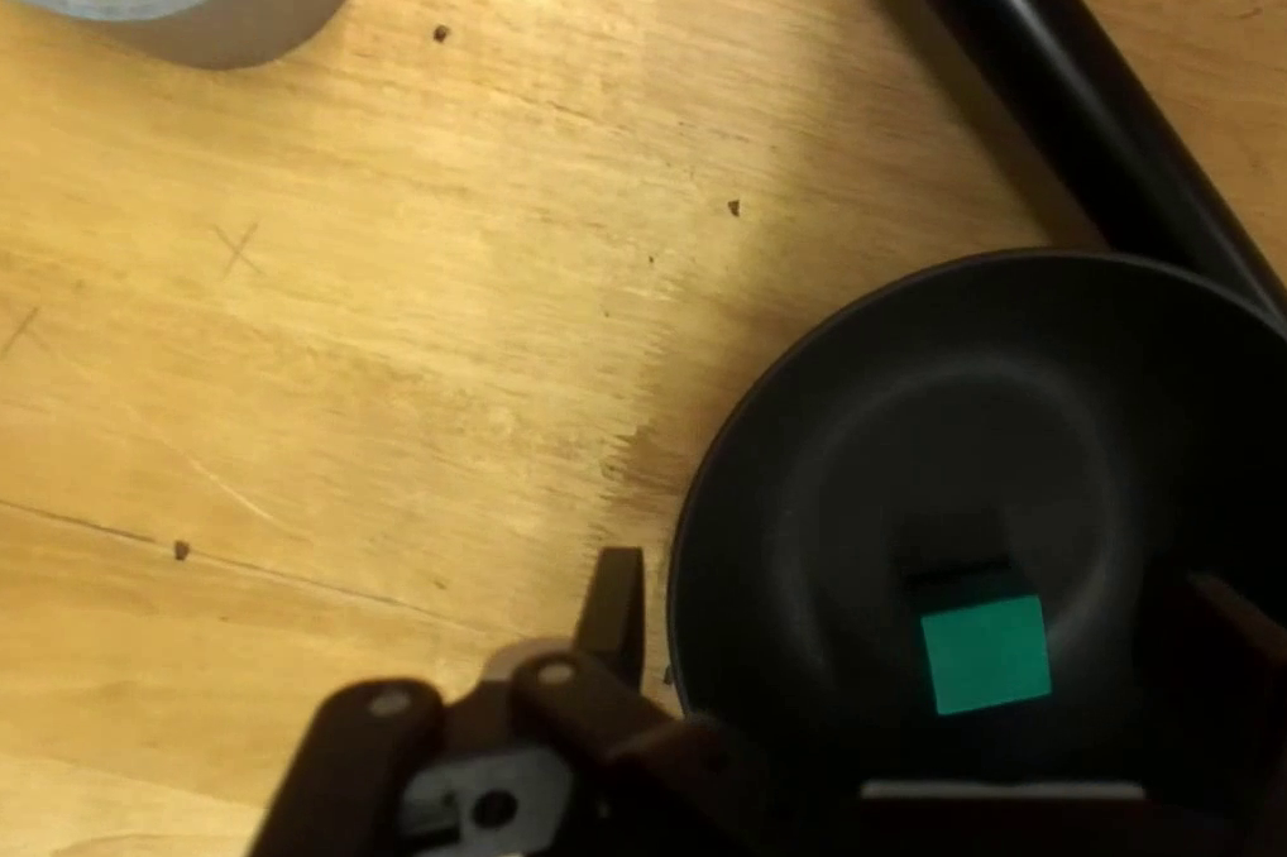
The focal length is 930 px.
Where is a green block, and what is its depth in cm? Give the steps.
Location: (985, 636)
Opposite edges: (930, 665), (1045, 643)
Size in the image = sqrt((1045 - 930)**2 + (665 - 643)**2) = 117 px
Real size ~ 3.2 cm
Distance from the camera = focal length * real size / size in the image = 930 * 3.2 / 117 = 25.4 cm
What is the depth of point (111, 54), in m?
0.254
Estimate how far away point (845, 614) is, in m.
0.278
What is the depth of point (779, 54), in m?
0.256
